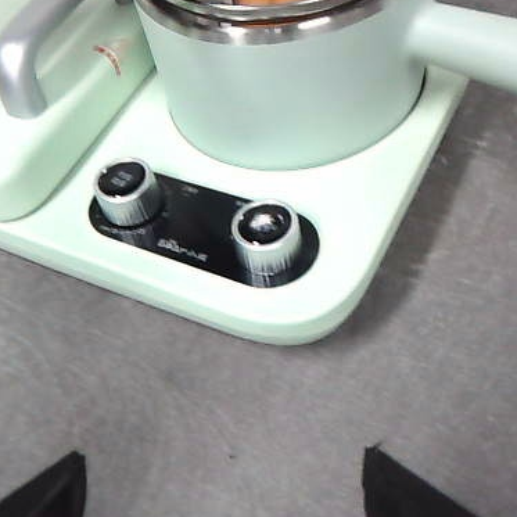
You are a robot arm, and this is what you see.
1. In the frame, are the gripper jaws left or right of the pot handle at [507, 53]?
left
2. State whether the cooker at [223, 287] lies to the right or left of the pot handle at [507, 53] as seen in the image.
left
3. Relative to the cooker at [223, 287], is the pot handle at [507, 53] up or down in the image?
up
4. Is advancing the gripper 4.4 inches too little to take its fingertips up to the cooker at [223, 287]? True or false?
true
